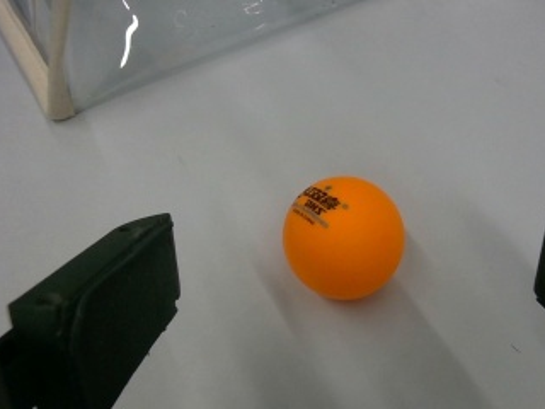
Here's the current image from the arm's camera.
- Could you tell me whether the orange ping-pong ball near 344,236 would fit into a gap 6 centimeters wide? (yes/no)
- yes
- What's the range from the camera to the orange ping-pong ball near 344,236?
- It's 10.3 centimeters away.
